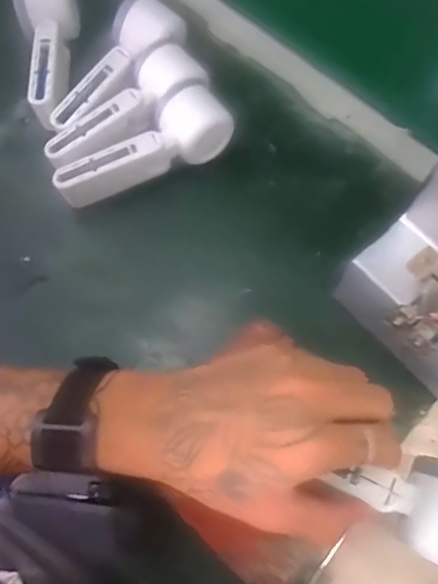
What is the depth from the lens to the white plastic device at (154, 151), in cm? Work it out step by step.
Edges: (72, 206), (226, 109)
Physical span across the view ≈ 16.5 cm
Span in pixels = √((226 − 72)² + (206 − 109)²) = 182 px
Focal length ≈ 450 px
Depth = focal length × physical span / span in pixels = 450 × 16.5 / 182 = 40.8 cm
